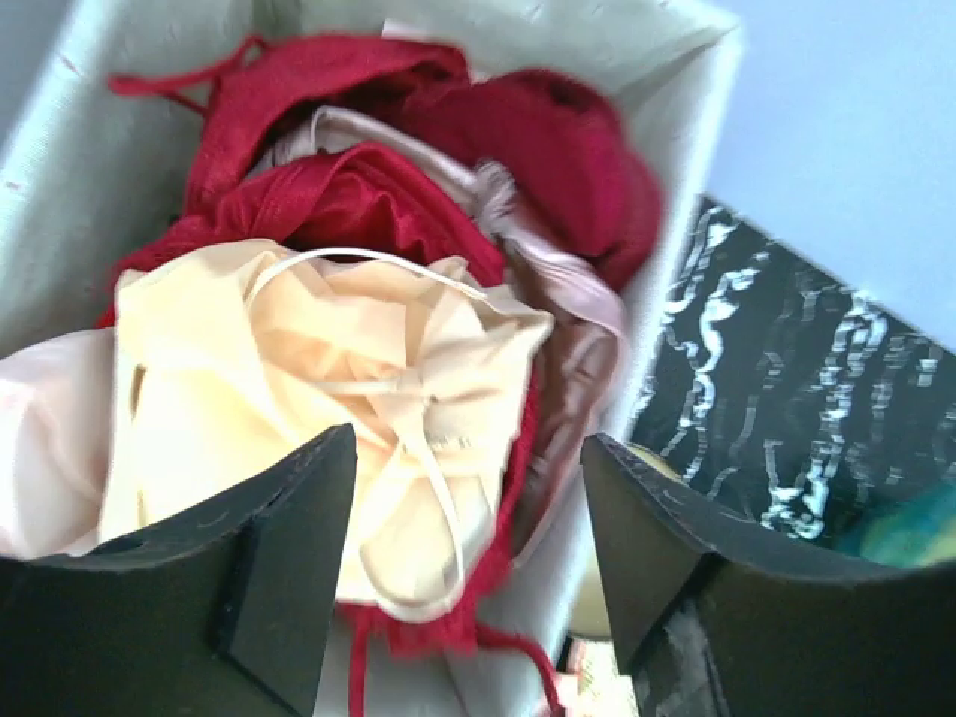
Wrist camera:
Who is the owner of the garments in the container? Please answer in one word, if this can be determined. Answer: Unknown
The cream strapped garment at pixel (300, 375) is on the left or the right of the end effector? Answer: left
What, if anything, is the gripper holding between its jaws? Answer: The gripper does not appear to be holding anything, as its jaws are open.
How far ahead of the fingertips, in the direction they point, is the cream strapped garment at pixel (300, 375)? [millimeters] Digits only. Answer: 60
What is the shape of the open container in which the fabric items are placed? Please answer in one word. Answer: Rectangular
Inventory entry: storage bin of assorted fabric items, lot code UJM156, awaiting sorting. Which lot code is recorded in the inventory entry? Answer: Lot code UJM156
